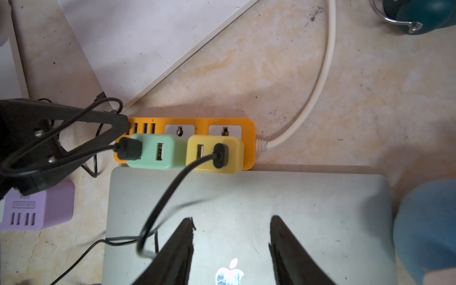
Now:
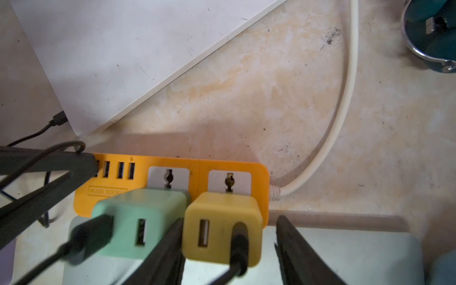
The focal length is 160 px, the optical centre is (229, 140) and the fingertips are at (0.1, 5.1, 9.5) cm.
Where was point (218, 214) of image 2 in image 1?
[209, 140]
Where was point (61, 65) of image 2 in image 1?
[100, 57]
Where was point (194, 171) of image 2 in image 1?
[198, 127]
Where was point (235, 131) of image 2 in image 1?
[232, 100]
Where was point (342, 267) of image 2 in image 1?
[318, 201]
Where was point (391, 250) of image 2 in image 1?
[362, 189]
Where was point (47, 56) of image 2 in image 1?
[91, 52]
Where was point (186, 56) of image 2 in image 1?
[192, 41]
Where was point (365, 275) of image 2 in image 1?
[338, 208]
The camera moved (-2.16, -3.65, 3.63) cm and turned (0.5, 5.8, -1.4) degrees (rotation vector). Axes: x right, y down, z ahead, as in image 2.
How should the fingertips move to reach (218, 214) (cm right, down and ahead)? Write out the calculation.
Match in image 1: (209, 140)
Lens distortion: small
With the camera's turn undone = (209, 140) rotated by (-0.5, -5.8, 1.4) degrees = (192, 141)
Shift in y = 141 - 214 = -73 px
Pixels from centre = 141 - 140 = 1 px
Depth = (focal length * move down - pixels from centre * move ahead) / shift = (160 * (-3.65) - 1 * 3.63) / (-73) = (-584 - 3.63) / (-73) = -587.63 / (-73) = 8.0 cm
Right of the camera: about -0.5 cm
Down from the camera: about 3.5 cm
Offset = (right, down, depth) - fingertips = (-0.5, 3.5, 8.0) - (0.1, 5.1, 9.5) = (-0.6, -1.6, -1.5) cm
Between the fingers? no
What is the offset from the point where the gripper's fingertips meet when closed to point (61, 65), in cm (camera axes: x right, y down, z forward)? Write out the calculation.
Match in image 1: (100, 57)
Lens distortion: small, but non-square pixels can throw off triangulation
Depth: about 17.0 cm
Right of the camera: about -17.9 cm
Down from the camera: about -7.5 cm
Offset = (right, down, depth) - fingertips = (-17.9, -7.5, 17.0) - (0.1, 5.1, 9.5) = (-18.0, -12.6, 7.5) cm
Between the fingers? no
